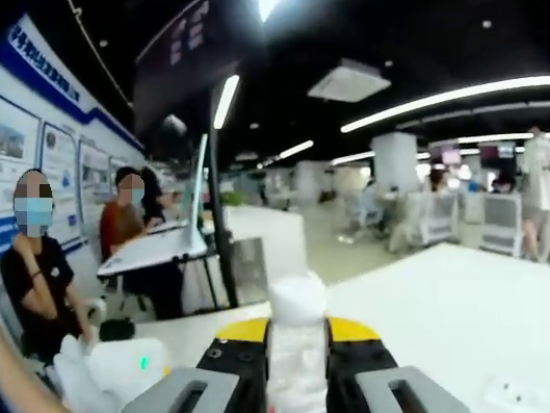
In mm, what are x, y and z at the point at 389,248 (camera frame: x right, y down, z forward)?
(1648, 588, 2834)

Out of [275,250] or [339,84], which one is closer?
[275,250]

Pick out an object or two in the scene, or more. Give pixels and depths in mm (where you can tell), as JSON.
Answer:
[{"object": "soft white bag", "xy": [298, 373]}, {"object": "cap", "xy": [297, 299], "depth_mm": 122}]

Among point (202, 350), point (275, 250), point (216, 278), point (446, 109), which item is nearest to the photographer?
point (202, 350)

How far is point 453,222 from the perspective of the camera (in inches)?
76.49

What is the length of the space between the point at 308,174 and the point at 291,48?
3333 mm

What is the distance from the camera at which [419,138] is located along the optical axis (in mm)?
4653

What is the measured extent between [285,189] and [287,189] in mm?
50

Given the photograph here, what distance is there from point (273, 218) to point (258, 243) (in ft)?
0.855

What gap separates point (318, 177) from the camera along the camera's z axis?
5.267m

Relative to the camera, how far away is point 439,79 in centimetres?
234.7

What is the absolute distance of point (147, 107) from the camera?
1.994ft

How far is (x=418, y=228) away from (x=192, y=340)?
2467 mm

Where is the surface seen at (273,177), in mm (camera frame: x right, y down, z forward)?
(-28, -704, 5288)

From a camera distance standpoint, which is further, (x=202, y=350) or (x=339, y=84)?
(x=339, y=84)

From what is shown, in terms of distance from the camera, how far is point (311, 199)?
528.0 centimetres

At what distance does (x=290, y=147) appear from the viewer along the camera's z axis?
5261mm

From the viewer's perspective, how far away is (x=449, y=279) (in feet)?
1.379
